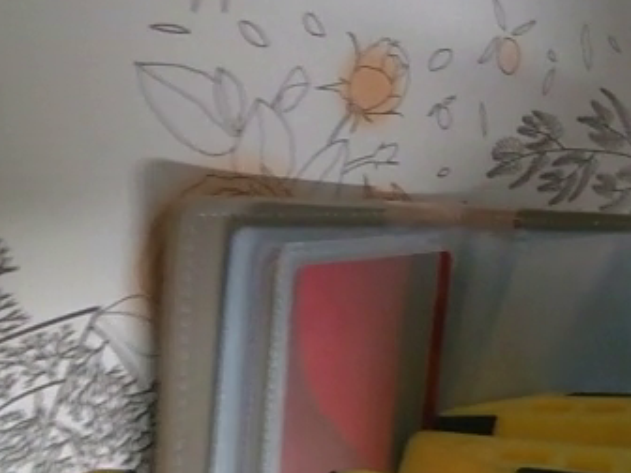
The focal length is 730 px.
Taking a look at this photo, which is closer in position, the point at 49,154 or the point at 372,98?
the point at 49,154

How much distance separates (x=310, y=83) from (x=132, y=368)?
0.230ft

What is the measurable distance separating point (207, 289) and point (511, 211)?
0.334ft

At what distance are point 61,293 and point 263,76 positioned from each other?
0.06m

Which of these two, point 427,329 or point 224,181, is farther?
point 427,329

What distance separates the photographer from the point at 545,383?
20.5cm

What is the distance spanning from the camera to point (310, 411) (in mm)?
150

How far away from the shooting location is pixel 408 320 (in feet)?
0.55

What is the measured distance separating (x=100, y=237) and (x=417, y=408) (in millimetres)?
87

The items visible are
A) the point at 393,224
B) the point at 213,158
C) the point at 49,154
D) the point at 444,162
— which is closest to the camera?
the point at 49,154

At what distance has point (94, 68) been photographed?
126mm

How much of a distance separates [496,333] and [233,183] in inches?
3.26

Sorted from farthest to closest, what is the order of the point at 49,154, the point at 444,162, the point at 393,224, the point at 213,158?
the point at 444,162, the point at 393,224, the point at 213,158, the point at 49,154

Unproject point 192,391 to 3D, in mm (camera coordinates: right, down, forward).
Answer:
(-23, 29, 136)

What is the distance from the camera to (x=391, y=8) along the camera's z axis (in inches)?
6.66

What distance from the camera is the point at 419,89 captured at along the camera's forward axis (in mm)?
178

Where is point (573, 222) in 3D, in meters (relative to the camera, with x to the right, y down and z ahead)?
(0.069, -0.004, 0.208)

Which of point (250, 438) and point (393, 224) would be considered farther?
point (393, 224)

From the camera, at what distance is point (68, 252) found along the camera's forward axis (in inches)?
5.00

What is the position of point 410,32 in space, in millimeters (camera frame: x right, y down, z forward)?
(22, -47, 174)

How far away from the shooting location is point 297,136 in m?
0.16

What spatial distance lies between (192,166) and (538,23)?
0.367 ft

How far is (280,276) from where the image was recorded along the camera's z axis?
140mm
